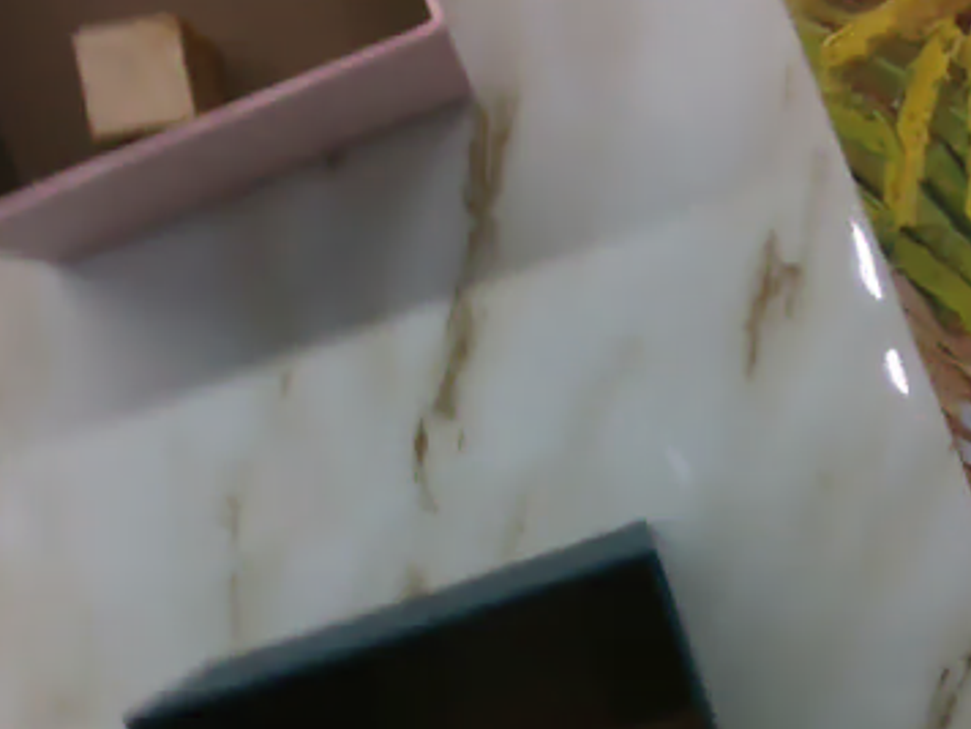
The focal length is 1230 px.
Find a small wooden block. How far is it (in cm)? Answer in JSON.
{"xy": [148, 64], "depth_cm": 35.1}
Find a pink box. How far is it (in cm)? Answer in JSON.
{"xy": [39, 192], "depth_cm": 31.6}
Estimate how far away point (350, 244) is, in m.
0.384
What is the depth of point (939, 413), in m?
0.373
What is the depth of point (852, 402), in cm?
37.5
